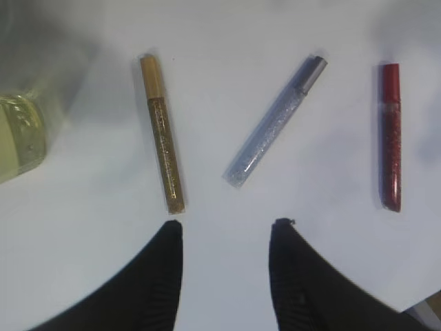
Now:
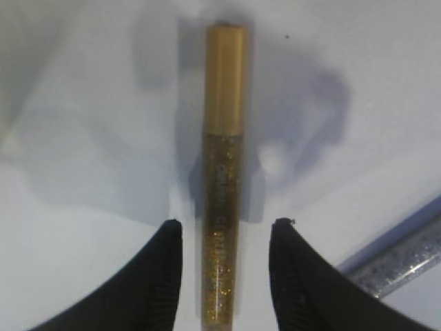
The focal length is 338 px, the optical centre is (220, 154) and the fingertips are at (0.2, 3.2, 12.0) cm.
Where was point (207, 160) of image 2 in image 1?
[151, 110]
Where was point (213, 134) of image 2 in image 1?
[151, 98]
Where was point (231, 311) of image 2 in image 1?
[181, 193]
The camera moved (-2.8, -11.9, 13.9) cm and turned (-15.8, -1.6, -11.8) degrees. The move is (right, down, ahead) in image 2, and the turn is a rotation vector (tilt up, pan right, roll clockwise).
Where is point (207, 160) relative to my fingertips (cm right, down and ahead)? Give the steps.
In image 1: (151, 110)
Lens distortion: small
Without the rotation = (151, 110) rotated by (15.8, 1.6, 11.8) degrees = (177, -4)
Shift in y = -4 − 160 = -164 px
Pixels from centre = -4 − 154 = -158 px
Depth = (focal length × move down − pixels from centre × move ahead) ÷ shift = (338 × (-11.9) − (-158) × 13.9) ÷ (-164) = (-4022.2 − (-2196.2)) ÷ (-164) = -1826 ÷ (-164) = 11.1 cm
Right of the camera = (x − centre x) × depth ÷ focal length = (207 − 220) × 11.1 ÷ 338 = -0.4 cm
Down from the camera = (y − centre y) × depth ÷ focal length = (160 − 154) × 11.1 ÷ 338 = 0.2 cm
Offset = (right, down, depth) − fingertips = (-0.4, 0.2, 11.1) − (0.2, 3.2, 12.0) = (-0.6, -3.0, -0.9) cm
If I closed now, would that point be between the fingertips? no
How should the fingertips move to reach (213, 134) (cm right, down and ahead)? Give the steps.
In image 1: (151, 98)
Lens distortion: small
Without the rotation = (151, 98) rotated by (15.8, 1.6, 11.8) degrees = (179, -18)
Shift in y = -18 − 134 = -152 px
Pixels from centre = -18 − 154 = -172 px
Depth = (focal length × move down − pixels from centre × move ahead) ÷ shift = (338 × (-11.9) − (-172) × 13.9) ÷ (-152) = (-4022.2 − (-2390.8)) ÷ (-152) = -1631.4 ÷ (-152) = 10.7 cm
Right of the camera = (x − centre x) × depth ÷ focal length = (213 − 220) × 10.7 ÷ 338 = -0.2 cm
Down from the camera = (y − centre y) × depth ÷ focal length = (134 − 154) × 10.7 ÷ 338 = -0.6 cm
Offset = (right, down, depth) − fingertips = (-0.2, -0.6, 10.7) − (0.2, 3.2, 12.0) = (-0.4, -3.8, -1.3) cm
If I closed now, would that point be between the fingertips? no
